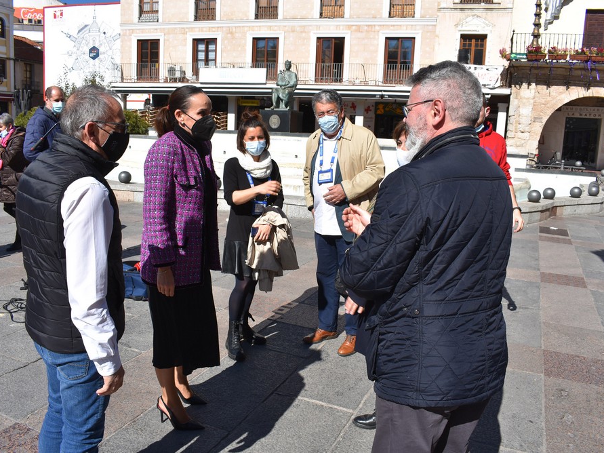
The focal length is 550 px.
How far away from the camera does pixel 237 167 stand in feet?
13.1

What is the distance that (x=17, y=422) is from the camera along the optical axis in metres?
3.11

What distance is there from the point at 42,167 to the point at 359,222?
1.28 m

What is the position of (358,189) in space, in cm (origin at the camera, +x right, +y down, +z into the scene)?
(41, -27, 399)

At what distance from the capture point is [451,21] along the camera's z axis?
2880 cm

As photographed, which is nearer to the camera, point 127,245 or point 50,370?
point 50,370

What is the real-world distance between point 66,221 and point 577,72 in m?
28.5

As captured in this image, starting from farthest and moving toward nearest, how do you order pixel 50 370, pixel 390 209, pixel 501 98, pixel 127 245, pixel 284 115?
pixel 501 98 → pixel 284 115 → pixel 127 245 → pixel 50 370 → pixel 390 209

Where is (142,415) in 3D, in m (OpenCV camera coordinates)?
(-0.95, 1.12, 3.24)

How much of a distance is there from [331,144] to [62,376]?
106 inches

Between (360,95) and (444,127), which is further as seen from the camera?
(360,95)

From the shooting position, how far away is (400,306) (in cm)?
190

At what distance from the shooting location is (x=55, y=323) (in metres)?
2.12

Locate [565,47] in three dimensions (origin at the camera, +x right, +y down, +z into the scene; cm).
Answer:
(1288, -875, 2679)

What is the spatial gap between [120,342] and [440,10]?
28.7 m

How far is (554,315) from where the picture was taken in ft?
17.7

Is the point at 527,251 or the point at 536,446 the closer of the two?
the point at 536,446

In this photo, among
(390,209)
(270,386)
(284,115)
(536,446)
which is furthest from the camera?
(284,115)

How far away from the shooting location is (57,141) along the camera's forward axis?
85.3 inches

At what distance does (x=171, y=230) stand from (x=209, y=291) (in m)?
0.46

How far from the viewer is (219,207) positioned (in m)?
10.4

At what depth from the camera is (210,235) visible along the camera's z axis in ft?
10.4

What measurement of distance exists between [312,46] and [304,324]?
2825 cm
